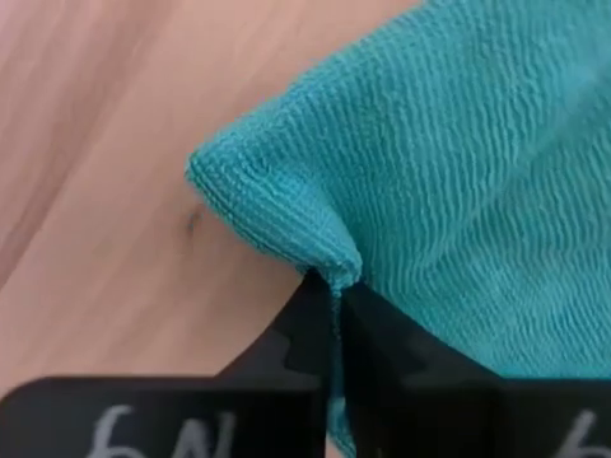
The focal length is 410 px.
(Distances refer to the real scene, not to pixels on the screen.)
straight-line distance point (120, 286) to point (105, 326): 1.1 cm.
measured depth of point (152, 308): 9.8 cm.
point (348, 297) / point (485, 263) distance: 4.2 cm.
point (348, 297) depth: 9.4 cm.
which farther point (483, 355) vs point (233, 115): Point (483, 355).
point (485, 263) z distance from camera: 11.1 cm.
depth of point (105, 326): 9.7 cm.
